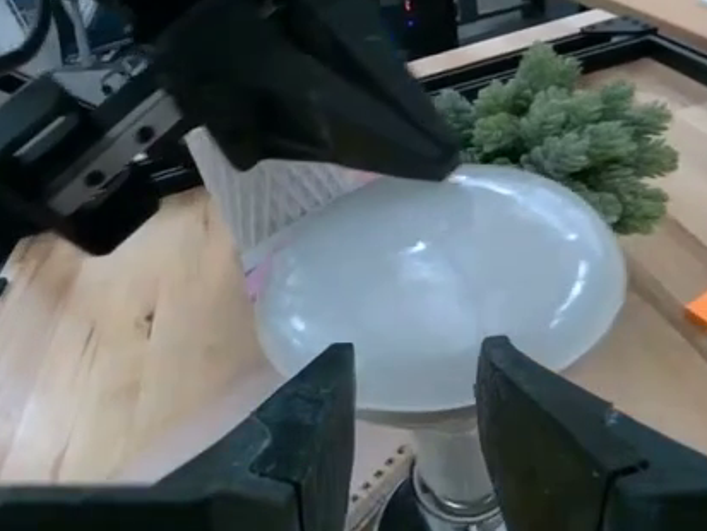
- Along the optical axis, what's the offset from the spot at pixel (509,423) to the spot at pixel (517,148) (cm)? Just the number.
= 19.4
- Could you estimate how far the spot at pixel (14,122) is from the camera (cm)? Just the number.
= 14.4
- the depth at the spot at pixel (466,21) (cm)? Just the number.
= 264.8
- Please report the distance between the lens and the spot at pixel (588,521). In cm, please. Just the number.
= 6.2
